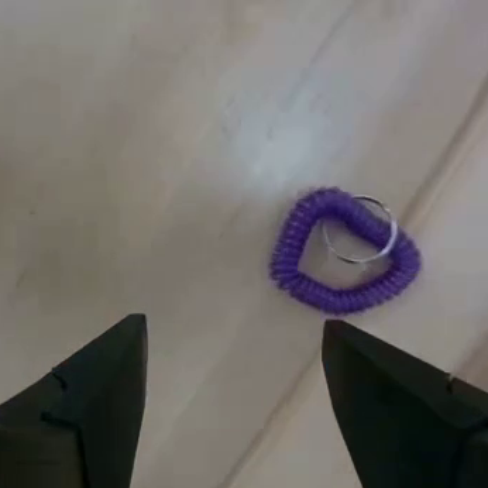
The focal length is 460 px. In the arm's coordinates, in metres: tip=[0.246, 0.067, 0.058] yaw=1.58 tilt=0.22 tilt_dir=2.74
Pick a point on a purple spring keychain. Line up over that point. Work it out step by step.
Purple spring keychain: at (329, 205)
Where the gripper would land: (214, 289)
Offset right in the picture ≈ 0.038 m
Offset up in the picture ≈ 0.031 m
Picture right, in the arm's axes = (cos(yaw), sin(yaw)) = (cos(1.58), sin(1.58)) = (-0.009, 1.000)
Picture up, in the arm's axes = (-sin(yaw), cos(yaw)) = (-1.000, -0.009)
Move = offset right × picture right + offset up × picture up = 0.038 × (-0.009, 1.000) + 0.031 × (-1.000, -0.009) = (-0.031, 0.038) m
Goal = tip + move = (0.246, 0.067) + (-0.031, 0.038) = (0.215, 0.105) m
Distance to move = √((-0.031)² + 0.038²) = 0.049 m
Lined up before moving (within 0.02 m)? 0.049 ≥ 0.02, so no
